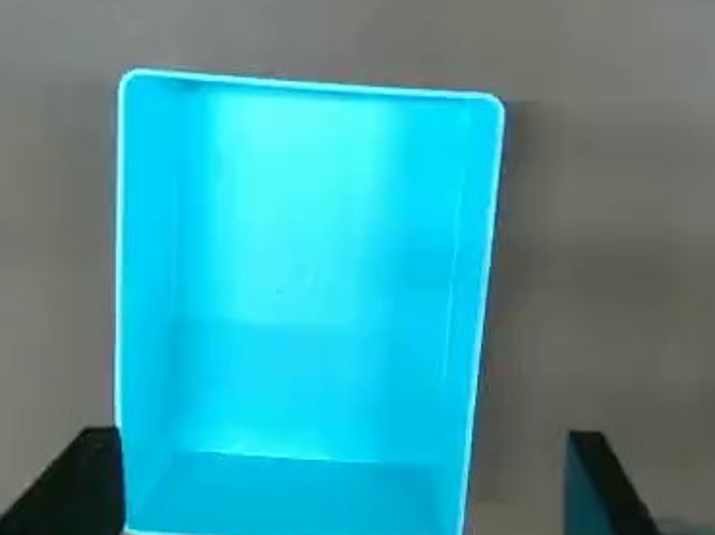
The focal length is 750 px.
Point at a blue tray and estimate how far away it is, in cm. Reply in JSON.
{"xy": [304, 223], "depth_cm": 58.7}
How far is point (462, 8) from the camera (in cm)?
56.0
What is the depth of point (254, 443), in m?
0.618
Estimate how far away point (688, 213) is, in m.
0.589
